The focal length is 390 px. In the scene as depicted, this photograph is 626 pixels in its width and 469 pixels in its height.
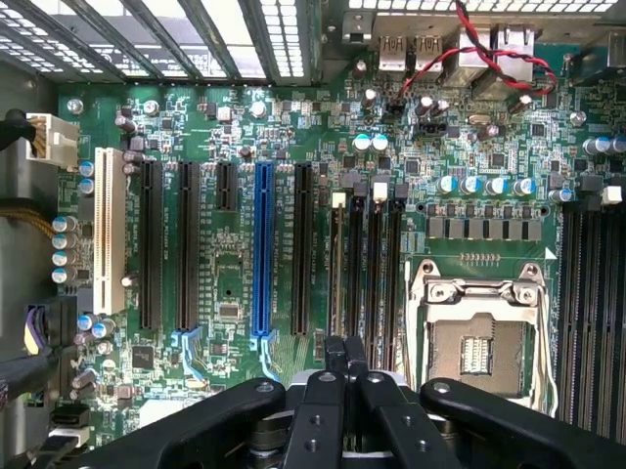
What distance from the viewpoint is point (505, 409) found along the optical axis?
9.1cm

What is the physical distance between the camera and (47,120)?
0.184 m

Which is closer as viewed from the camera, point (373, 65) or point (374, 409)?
point (374, 409)

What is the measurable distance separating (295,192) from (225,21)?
0.272 ft

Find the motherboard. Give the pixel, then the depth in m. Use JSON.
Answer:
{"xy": [245, 148], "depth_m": 0.203}

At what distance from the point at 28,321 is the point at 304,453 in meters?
0.170

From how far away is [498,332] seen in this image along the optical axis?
8.06 inches

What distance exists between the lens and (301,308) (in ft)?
0.666

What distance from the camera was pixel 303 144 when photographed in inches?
8.13

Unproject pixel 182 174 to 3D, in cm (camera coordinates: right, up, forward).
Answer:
(-6.7, 3.3, 19.7)

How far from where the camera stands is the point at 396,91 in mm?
203

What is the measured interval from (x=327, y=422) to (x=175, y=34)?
0.510ft

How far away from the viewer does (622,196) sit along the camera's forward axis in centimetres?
19.0

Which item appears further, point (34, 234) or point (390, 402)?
point (34, 234)

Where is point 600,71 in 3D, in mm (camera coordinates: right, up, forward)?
(140, 81, 185)

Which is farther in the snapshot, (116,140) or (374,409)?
(116,140)

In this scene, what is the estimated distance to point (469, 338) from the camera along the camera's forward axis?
0.205 m
